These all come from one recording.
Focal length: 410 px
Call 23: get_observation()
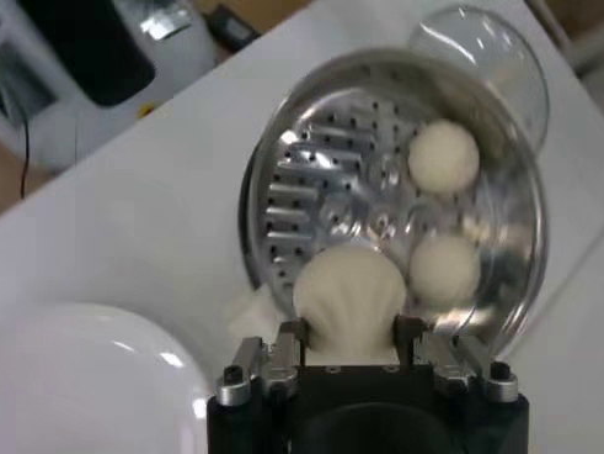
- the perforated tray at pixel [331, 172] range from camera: 41.0 cm.
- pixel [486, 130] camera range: 41.2 cm.
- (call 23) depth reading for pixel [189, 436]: 47.3 cm.
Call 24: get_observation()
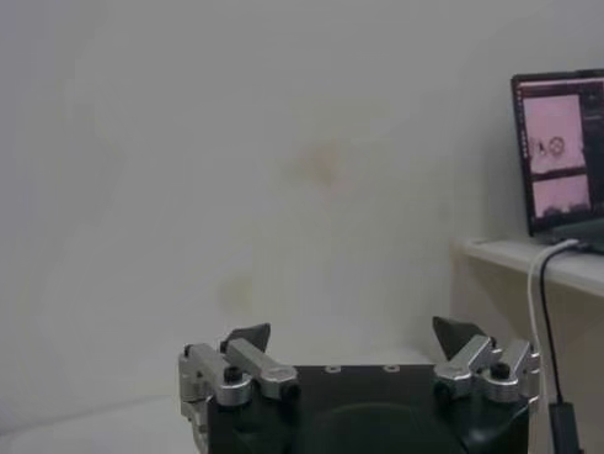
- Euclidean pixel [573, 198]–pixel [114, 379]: 76.3 cm.
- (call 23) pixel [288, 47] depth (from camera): 58.2 cm.
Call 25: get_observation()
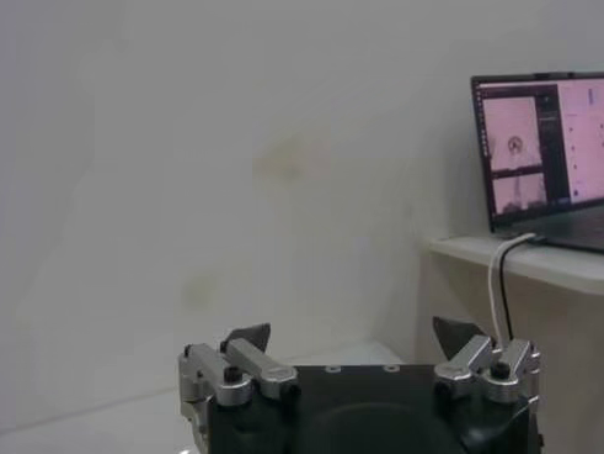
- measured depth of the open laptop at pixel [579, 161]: 68.7 cm.
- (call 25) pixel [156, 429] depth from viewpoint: 51.9 cm.
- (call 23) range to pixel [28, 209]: 47.9 cm.
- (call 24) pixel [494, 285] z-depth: 70.4 cm.
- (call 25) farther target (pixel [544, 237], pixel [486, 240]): Pixel [486, 240].
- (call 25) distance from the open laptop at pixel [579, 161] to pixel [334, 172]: 44.5 cm.
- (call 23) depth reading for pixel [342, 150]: 41.6 cm.
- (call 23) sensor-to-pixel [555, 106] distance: 67.9 cm.
